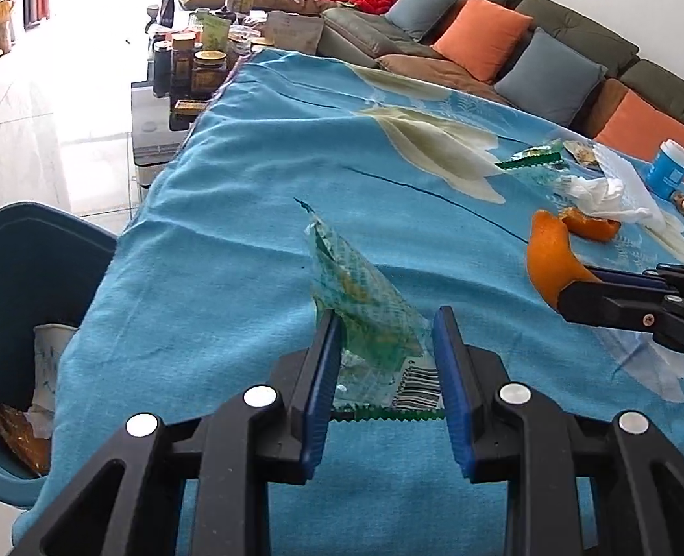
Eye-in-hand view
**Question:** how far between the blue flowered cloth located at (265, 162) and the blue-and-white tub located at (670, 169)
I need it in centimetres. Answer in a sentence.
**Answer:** It's about 52.7 centimeters.

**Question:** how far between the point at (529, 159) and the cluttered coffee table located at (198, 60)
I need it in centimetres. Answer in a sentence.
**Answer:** It's about 90.0 centimeters.

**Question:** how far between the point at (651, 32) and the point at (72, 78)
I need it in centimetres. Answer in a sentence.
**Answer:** It's about 307.0 centimeters.

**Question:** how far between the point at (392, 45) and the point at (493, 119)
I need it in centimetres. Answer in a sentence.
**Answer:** It's about 154.3 centimeters.

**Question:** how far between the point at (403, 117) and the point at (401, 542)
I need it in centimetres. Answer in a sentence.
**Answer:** It's about 34.1 centimeters.

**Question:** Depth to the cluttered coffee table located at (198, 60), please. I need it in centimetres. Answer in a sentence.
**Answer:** The camera is 86.8 centimeters from the cluttered coffee table located at (198, 60).

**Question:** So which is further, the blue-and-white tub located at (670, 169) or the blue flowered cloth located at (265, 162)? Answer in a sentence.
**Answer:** The blue-and-white tub, it's more distant.

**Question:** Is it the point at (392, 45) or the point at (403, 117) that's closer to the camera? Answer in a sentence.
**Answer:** The nearer one is the point at (403, 117).

